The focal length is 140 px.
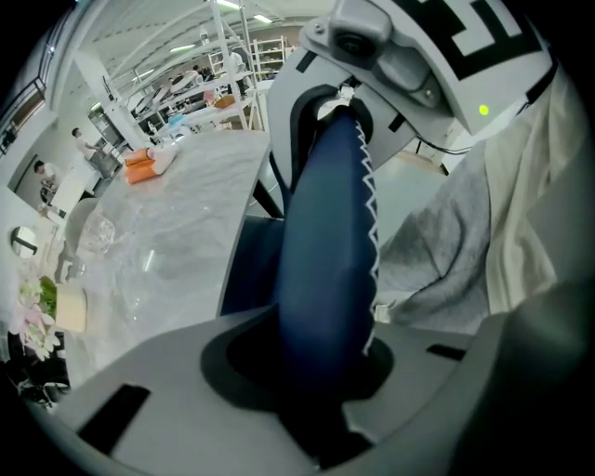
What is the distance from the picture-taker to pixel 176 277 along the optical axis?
13.7 cm

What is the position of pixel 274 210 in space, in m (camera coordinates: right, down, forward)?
(-0.075, -0.094, 0.474)

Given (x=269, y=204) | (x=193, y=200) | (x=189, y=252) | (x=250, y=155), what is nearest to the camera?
(x=189, y=252)

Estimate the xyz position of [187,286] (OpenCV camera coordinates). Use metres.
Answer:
(-0.125, 0.056, 0.133)

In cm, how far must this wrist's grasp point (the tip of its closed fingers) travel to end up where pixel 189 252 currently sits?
14.9

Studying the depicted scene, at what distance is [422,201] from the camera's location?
3.574 feet

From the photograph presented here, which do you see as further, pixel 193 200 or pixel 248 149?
pixel 248 149

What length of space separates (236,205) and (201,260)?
0.260ft

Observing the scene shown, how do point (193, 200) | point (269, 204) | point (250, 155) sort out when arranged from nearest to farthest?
point (193, 200) < point (250, 155) < point (269, 204)

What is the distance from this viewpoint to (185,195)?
0.594ft

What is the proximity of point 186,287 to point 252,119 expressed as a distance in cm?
206.1

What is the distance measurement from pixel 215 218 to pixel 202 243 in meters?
0.034

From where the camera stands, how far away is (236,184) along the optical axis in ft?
0.597

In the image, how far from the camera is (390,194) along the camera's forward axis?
1128 millimetres

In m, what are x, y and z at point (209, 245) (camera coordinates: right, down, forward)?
(-0.102, 0.009, 0.150)

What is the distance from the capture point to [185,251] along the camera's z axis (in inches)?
5.83

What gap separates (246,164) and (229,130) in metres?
0.152

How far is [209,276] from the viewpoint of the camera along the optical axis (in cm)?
13.7

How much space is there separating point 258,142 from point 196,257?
0.216 meters

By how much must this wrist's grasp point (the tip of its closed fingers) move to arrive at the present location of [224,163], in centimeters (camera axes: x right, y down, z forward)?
(-12.7, -17.7, 9.2)

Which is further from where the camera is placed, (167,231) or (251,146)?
(251,146)

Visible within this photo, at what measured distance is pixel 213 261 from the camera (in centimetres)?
14.3

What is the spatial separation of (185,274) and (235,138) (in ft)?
0.859

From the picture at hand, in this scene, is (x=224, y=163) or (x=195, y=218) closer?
(x=195, y=218)

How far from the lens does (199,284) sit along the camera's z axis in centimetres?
13.4
